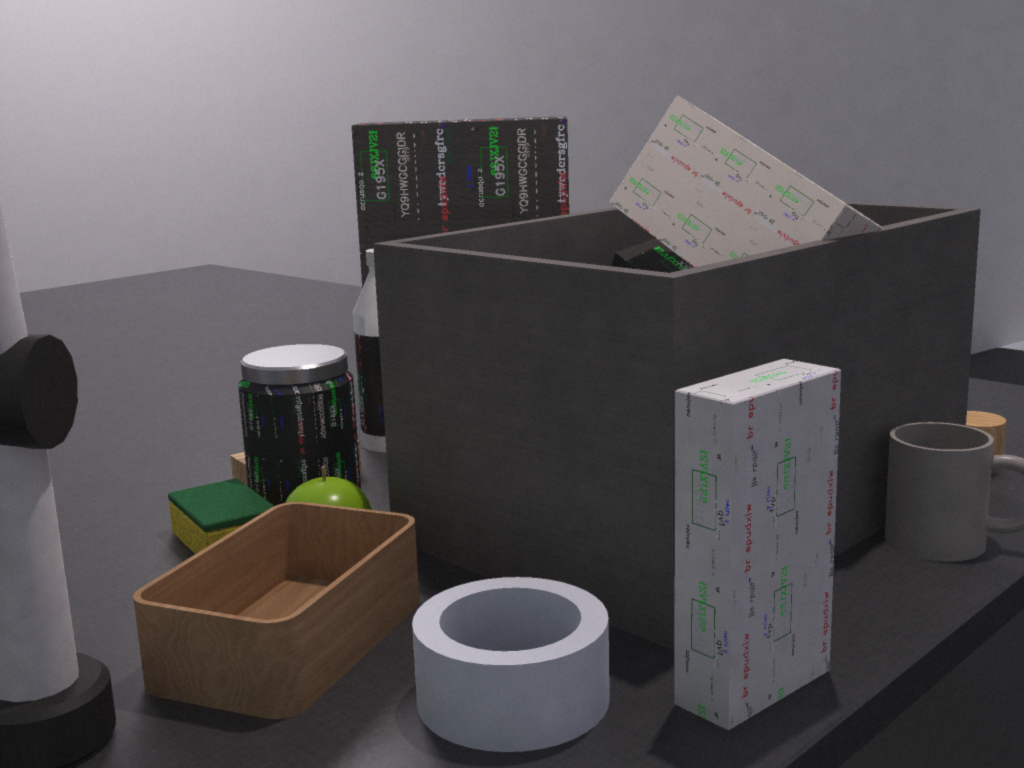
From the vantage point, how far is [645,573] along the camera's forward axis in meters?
0.683

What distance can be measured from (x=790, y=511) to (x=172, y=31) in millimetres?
2666

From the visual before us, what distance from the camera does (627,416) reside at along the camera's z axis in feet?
2.192

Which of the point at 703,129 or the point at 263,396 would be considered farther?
the point at 263,396

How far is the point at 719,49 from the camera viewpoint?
3941 mm

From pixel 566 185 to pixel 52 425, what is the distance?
2.067 feet

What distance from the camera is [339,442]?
35.27 inches

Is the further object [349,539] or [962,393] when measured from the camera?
[962,393]

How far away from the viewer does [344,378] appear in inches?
35.41

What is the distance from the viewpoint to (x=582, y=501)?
708 millimetres

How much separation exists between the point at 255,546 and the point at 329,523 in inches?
2.01

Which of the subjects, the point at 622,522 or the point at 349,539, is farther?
the point at 349,539

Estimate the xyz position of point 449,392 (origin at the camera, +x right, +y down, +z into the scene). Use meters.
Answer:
(-0.042, 0.006, 0.778)

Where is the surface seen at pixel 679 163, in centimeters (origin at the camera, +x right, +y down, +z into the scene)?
(11.8, -15.5, 81.8)

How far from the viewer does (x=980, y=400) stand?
3.825 feet

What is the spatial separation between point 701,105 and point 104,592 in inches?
136.32

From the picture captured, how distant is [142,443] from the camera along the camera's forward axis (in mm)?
1119
